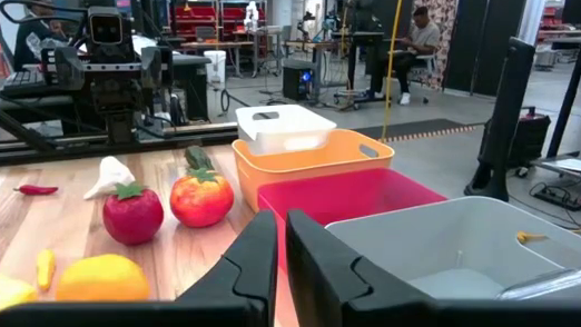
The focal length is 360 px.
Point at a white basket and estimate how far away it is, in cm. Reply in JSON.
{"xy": [284, 140], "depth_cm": 57.7}
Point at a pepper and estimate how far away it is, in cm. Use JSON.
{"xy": [32, 190], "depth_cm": 54.7}
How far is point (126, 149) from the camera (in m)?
0.727
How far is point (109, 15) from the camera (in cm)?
53.1
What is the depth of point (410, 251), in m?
0.344
